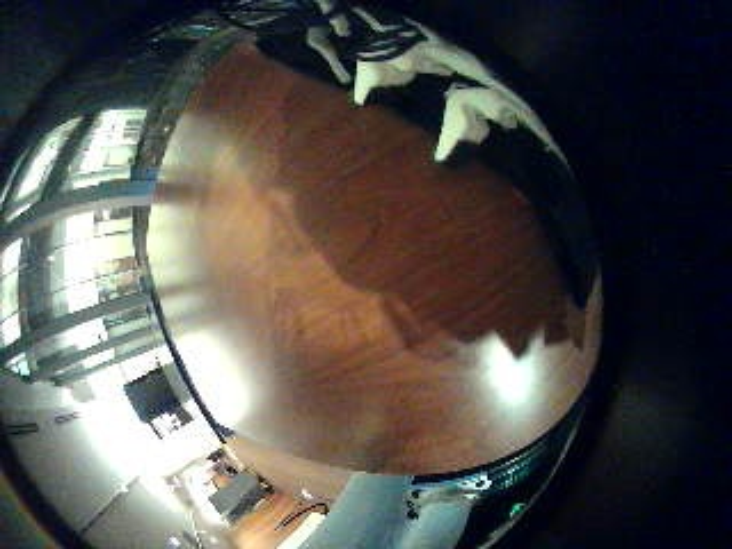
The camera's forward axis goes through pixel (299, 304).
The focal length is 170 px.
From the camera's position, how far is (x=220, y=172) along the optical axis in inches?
5.05

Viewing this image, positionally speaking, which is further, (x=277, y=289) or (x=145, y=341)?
(x=145, y=341)

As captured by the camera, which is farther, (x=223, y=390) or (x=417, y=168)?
(x=223, y=390)

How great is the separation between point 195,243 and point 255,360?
0.156 m

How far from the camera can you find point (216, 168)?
0.130 m

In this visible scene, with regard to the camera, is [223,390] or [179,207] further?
[223,390]

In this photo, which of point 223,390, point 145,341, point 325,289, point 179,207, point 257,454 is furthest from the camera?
point 145,341

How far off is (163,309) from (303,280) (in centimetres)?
50.0

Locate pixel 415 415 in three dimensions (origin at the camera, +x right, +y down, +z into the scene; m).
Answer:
(0.072, 0.068, 0.080)

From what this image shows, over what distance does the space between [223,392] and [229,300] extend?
195 millimetres

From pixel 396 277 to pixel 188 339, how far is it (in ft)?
1.178

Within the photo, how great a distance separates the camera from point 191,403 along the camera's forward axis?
73.0 centimetres

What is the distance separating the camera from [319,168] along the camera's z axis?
0.258 feet

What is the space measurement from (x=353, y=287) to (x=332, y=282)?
0.040 ft

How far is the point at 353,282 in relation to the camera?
0.285ft

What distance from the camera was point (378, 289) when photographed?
3.14 inches

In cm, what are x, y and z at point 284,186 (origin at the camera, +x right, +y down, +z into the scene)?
(-0.8, -7.5, 9.5)

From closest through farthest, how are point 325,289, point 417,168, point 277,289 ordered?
point 417,168
point 325,289
point 277,289

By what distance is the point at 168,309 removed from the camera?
368mm

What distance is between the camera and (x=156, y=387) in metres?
3.402

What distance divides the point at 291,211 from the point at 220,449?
7.927 meters

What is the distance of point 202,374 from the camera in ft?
1.017

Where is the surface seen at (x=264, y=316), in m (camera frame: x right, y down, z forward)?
(-0.027, 0.010, 0.137)
